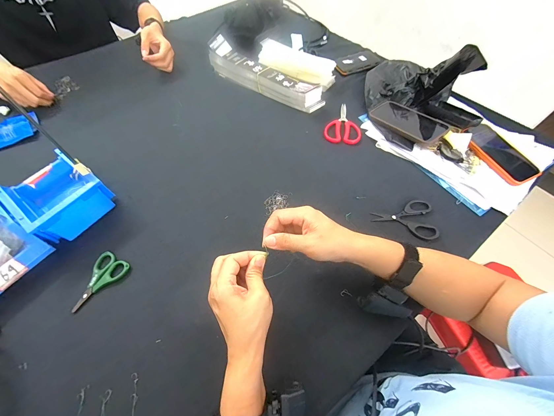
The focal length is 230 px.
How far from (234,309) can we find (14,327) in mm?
389

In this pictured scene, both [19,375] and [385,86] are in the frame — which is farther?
[385,86]

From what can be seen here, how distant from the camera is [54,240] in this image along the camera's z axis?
41.9 centimetres

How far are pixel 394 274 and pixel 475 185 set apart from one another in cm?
30.1

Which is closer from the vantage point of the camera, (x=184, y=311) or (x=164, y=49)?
(x=184, y=311)

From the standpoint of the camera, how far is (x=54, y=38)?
2.676ft

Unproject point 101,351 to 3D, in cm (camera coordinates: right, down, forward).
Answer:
(-25.9, 21.1, 34.6)

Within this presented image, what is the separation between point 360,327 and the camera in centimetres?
35.4

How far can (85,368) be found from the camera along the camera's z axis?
33.5 cm

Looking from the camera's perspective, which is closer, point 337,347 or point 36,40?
point 337,347

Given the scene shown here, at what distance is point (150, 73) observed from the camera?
752mm

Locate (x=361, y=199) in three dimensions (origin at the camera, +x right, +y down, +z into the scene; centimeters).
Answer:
(16.6, -1.7, 46.1)

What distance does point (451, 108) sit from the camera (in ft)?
1.786

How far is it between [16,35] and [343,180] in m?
1.139

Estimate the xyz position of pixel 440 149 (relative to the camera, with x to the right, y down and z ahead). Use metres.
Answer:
(0.351, -0.127, 0.505)

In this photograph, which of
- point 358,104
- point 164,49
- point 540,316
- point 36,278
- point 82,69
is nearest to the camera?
point 540,316

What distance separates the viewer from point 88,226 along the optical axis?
438mm

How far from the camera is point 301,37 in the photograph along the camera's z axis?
0.777 meters

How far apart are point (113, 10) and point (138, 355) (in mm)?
1177

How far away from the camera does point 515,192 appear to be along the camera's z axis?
44.5cm

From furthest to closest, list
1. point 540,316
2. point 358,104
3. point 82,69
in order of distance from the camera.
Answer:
point 82,69
point 358,104
point 540,316

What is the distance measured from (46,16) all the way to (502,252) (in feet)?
7.631

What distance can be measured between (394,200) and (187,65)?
71.1 cm
